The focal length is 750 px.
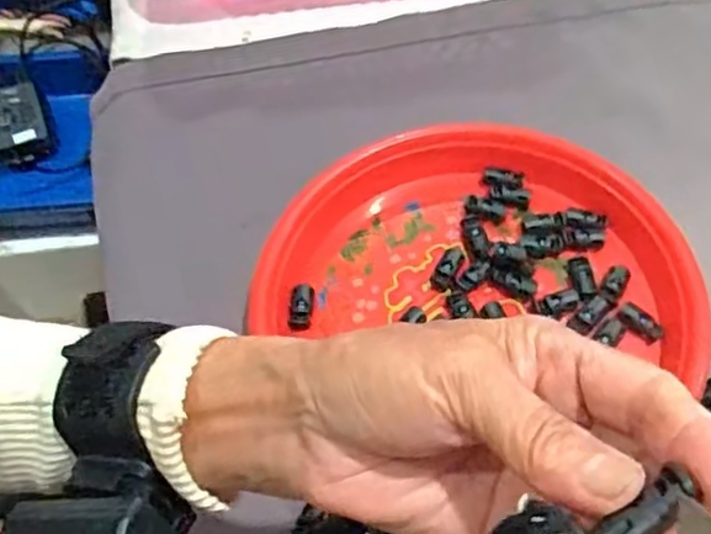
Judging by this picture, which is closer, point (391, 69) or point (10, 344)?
point (10, 344)

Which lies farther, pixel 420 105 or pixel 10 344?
pixel 420 105

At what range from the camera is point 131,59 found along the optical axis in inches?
23.65

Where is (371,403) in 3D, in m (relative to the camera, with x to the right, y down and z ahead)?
(0.004, 0.037, 0.202)

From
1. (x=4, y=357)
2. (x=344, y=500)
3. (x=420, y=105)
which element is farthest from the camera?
(x=420, y=105)

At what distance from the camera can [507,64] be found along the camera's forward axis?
56.2 centimetres

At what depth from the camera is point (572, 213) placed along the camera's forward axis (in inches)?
18.82

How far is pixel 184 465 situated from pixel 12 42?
92.5cm

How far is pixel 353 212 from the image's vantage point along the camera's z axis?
503mm

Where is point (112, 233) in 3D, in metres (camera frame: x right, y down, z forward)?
(-0.193, -0.026, 0.607)

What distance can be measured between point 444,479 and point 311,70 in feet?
1.354

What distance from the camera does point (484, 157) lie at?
503mm

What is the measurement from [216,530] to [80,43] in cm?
79.3

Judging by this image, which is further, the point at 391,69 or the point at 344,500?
the point at 391,69

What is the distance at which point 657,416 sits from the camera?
0.187 metres

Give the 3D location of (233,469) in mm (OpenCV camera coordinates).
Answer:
(-39, 65, 241)

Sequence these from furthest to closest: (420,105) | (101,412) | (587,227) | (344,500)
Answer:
1. (420,105)
2. (587,227)
3. (101,412)
4. (344,500)

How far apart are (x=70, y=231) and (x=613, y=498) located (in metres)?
0.841

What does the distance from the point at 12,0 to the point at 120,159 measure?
0.605 meters

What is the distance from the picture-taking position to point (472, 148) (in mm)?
501

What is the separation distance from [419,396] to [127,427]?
0.376 feet

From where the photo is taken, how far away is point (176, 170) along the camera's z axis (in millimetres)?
583

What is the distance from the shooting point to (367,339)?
214mm
